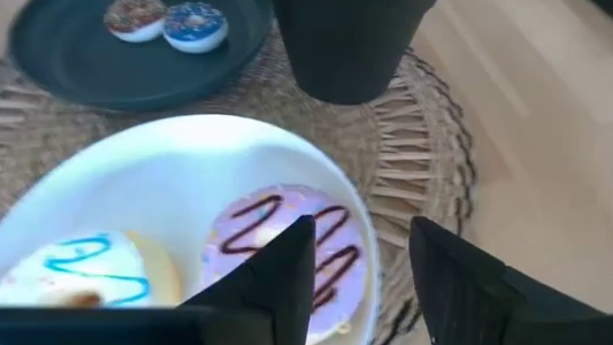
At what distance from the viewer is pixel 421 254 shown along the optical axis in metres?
0.097

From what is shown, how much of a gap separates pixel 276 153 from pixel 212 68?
0.101 m

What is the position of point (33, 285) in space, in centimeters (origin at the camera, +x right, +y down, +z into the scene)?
(-12.2, 5.1, 17.5)

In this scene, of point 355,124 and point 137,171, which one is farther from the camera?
point 355,124

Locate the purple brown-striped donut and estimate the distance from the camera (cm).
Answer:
(239, 231), 18.5 cm

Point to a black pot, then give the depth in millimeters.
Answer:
[349,29], 217 millimeters

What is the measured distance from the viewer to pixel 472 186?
0.238m

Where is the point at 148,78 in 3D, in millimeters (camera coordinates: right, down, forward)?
(-118, -70, 290)

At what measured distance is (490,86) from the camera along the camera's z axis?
0.297 metres

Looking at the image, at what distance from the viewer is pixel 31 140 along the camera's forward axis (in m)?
0.270

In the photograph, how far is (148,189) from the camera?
23.7 cm

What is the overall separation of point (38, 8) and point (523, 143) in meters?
0.386

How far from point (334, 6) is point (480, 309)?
0.182 meters

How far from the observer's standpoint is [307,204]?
194 mm

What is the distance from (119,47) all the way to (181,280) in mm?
210

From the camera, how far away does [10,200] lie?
9.53 inches

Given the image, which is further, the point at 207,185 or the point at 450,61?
the point at 450,61

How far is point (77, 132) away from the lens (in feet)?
0.895

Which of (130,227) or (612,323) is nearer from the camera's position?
(612,323)
